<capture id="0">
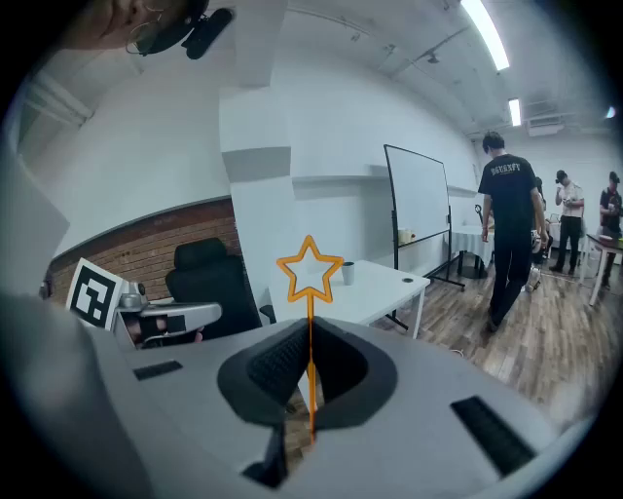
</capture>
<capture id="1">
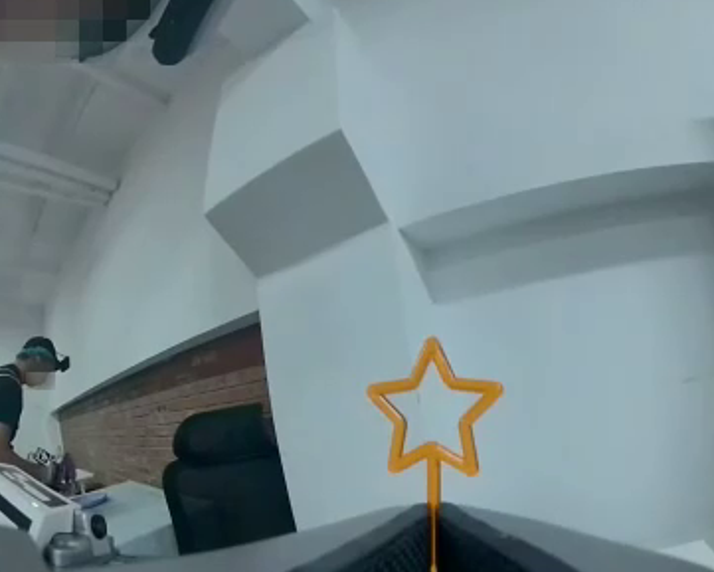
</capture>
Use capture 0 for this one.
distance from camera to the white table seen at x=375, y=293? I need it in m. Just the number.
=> 0.669
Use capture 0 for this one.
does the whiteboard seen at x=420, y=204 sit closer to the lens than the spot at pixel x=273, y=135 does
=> No.
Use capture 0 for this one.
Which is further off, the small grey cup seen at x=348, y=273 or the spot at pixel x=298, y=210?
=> spot at pixel x=298, y=210
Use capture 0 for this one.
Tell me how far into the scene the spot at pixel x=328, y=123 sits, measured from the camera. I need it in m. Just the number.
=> 1.014
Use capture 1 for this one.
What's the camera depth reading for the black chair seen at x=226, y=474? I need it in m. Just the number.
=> 0.807
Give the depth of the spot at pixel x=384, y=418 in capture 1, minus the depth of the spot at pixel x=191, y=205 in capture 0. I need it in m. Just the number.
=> -0.325
